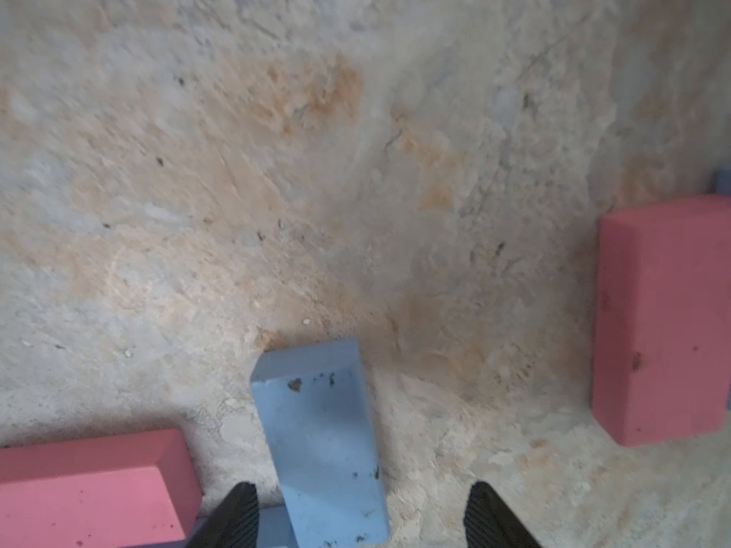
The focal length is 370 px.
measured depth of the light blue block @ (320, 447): 0.103 metres
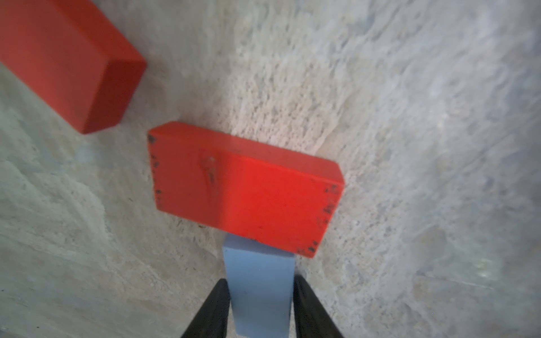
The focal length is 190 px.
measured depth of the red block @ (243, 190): 0.058 metres
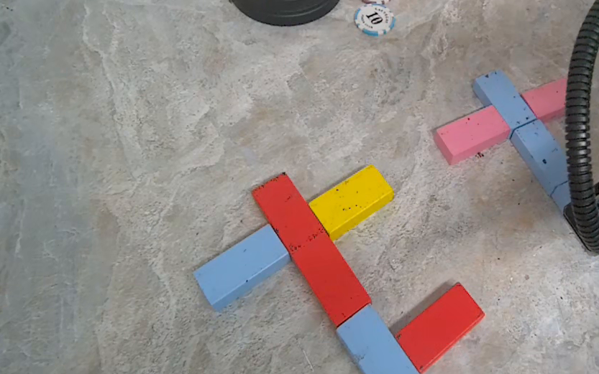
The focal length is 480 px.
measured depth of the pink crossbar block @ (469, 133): 0.388 metres
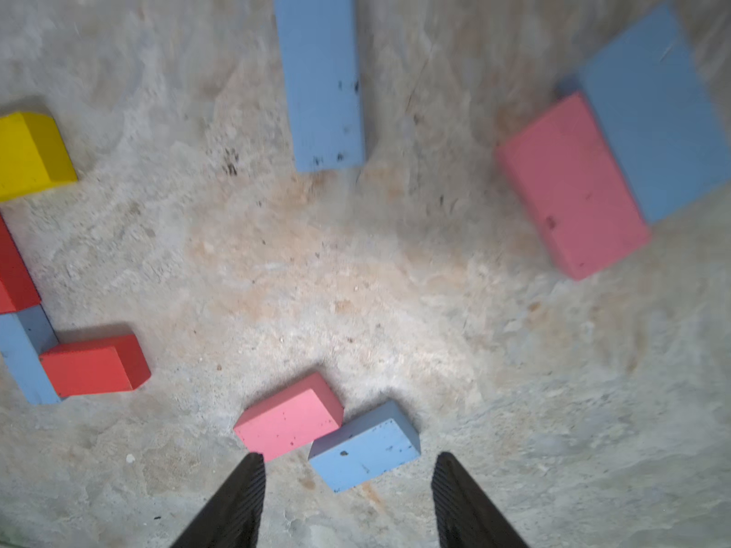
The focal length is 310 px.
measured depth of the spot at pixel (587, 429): 0.169 metres
